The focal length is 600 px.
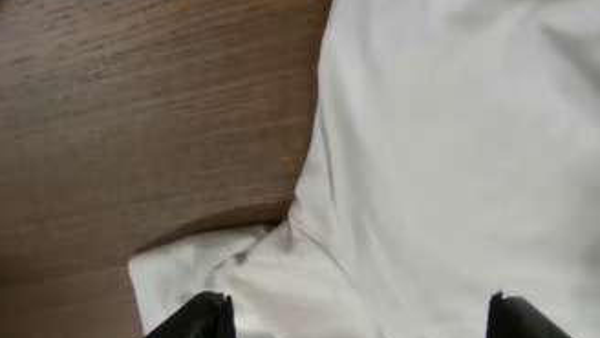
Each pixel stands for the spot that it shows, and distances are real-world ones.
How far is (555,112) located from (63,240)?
0.646 ft

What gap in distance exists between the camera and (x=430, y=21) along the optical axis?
0.192m

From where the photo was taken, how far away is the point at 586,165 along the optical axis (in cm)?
19.8

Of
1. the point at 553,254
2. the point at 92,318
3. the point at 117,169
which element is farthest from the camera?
the point at 92,318

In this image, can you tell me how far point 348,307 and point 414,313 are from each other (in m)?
0.025

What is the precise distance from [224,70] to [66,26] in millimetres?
60

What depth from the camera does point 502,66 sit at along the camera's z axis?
193 mm

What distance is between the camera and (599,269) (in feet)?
0.683

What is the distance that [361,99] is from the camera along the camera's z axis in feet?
0.679

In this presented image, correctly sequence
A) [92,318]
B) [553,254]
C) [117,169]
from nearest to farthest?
[553,254] → [117,169] → [92,318]

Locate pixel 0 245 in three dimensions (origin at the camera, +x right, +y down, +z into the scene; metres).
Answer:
(-0.122, 0.030, 0.261)

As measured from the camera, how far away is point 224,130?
0.222 metres

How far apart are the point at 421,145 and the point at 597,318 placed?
0.304ft

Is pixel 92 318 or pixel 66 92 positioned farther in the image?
pixel 92 318

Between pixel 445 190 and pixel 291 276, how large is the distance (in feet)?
0.218

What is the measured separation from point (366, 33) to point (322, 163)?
50mm

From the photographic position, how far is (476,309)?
22.4 cm

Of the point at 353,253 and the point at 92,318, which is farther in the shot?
the point at 92,318

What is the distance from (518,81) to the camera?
19.3cm

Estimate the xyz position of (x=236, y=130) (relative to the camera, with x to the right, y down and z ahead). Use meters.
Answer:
(-0.022, -0.015, 0.221)

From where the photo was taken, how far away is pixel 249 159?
0.736ft

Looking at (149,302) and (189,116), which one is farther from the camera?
(149,302)

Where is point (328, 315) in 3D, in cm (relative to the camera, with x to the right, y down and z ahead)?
(1.2, 5.5, 23.4)
